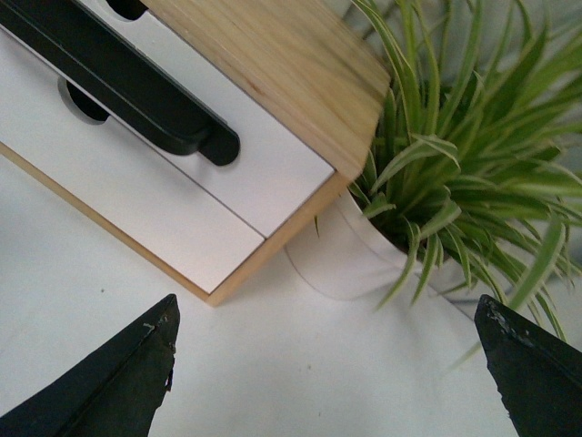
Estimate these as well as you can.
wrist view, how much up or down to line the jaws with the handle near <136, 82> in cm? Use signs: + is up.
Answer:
3.5
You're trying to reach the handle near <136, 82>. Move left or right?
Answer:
left
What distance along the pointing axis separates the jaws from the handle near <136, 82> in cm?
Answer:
14.8
